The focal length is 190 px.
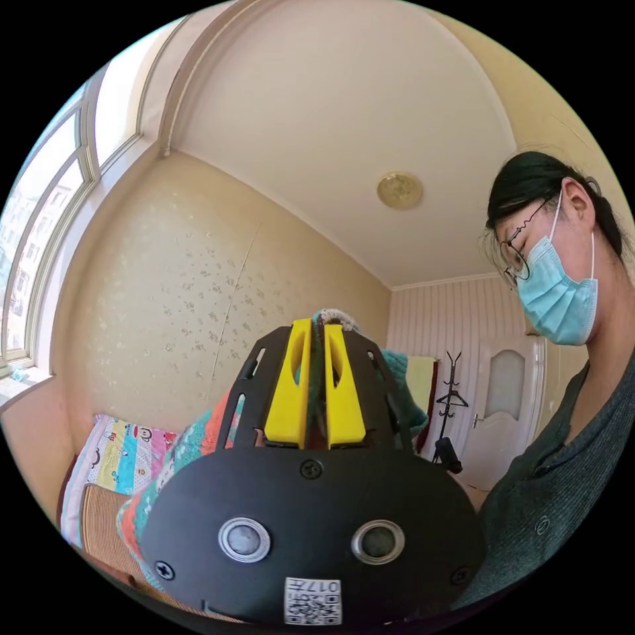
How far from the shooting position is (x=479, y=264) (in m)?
1.95

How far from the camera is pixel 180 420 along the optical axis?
3.463ft

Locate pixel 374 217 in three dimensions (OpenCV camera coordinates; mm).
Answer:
(607, -1200, 1845)

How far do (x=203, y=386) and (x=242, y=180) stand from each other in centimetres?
203.0

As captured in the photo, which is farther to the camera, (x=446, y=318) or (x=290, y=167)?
(x=446, y=318)

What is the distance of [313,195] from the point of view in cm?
171.2

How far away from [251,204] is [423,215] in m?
1.83

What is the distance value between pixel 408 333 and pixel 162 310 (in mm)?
2976

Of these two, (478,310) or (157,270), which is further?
(478,310)

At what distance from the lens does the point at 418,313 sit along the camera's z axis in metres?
2.64

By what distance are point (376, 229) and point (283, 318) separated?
59.52 inches

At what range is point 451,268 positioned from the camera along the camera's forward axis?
224.5 centimetres

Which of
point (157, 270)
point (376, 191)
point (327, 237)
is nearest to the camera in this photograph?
point (157, 270)

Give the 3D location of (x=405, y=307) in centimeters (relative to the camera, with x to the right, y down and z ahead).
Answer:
(136.9, -27.1, 283.3)

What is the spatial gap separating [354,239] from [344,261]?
33.1 centimetres

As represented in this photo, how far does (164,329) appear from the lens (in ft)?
3.54

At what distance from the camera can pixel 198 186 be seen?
1.23 m

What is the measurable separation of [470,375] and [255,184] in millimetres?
3418

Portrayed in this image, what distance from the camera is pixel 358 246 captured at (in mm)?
2336

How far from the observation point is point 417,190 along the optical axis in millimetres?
1388

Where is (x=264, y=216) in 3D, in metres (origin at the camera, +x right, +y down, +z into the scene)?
(-0.580, -1.112, 1.693)

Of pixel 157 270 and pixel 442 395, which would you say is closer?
pixel 157 270

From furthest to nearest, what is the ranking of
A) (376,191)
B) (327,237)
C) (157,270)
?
(327,237) → (376,191) → (157,270)
